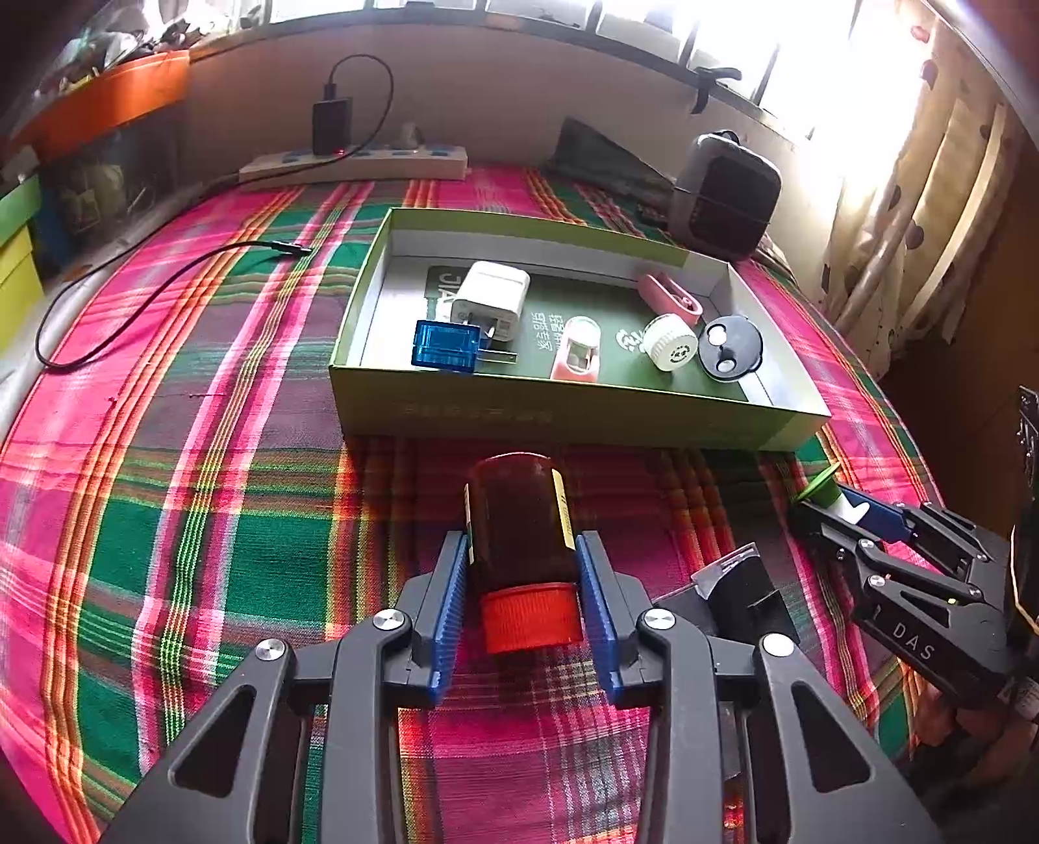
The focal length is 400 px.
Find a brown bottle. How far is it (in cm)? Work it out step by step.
Pixel: (519, 513)
Opposite edges: (473, 558), (574, 543)
Size in the image = sqrt((574 - 473)^2 + (558 - 543)^2) = 102 px
True size ≈ 2.8 cm
Depth = focal length * true size / size in the image = 400 * 2.8 / 102 = 11.0 cm
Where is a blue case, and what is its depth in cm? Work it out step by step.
Pixel: (447, 347)
Opposite edges: (413, 341), (479, 351)
Size in the image = sqrt((479 - 413)^2 + (351 - 341)^2) = 67 px
True size ≈ 2.2 cm
Depth = focal length * true size / size in the image = 400 * 2.2 / 67 = 13.1 cm
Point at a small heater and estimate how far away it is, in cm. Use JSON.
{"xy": [724, 195], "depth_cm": 31.4}
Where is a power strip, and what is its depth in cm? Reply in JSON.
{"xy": [354, 162], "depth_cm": 31.6}
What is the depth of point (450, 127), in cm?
38.7
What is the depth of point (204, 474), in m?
0.122
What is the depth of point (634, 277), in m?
0.257
